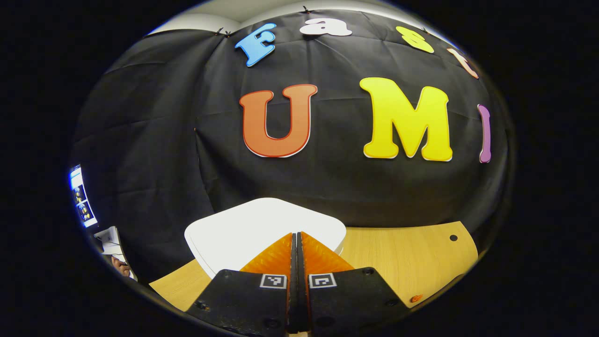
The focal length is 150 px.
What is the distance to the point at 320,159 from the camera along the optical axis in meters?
0.471

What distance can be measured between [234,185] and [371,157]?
1.822 ft

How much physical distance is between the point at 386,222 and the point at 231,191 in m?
0.674

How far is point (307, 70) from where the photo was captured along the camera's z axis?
41.7 cm

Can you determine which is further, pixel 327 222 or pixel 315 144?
pixel 315 144

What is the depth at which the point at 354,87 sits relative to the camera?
0.381 metres

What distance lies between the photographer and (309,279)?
61 millimetres

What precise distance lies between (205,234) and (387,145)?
1.651ft

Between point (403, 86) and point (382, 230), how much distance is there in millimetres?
608

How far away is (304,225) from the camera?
216 millimetres

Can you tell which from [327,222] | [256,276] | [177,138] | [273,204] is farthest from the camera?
[177,138]

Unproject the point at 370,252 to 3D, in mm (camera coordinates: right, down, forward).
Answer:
(243, 307, 393)

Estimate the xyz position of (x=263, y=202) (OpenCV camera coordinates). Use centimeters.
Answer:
(-6.7, 6.5, 27.7)

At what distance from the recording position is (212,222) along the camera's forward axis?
0.678ft

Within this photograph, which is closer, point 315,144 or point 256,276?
point 256,276

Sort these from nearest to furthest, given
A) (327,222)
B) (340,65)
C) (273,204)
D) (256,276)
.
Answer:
1. (256,276)
2. (327,222)
3. (273,204)
4. (340,65)

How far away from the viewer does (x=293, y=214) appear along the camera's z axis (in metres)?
0.245

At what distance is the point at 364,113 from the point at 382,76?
183 mm

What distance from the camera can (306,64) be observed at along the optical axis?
411 mm

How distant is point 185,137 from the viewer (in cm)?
54.1

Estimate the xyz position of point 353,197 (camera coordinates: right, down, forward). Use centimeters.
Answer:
(18.3, 9.4, 47.1)

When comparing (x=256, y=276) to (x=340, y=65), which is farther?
(x=340, y=65)

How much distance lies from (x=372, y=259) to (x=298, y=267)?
44.4 centimetres
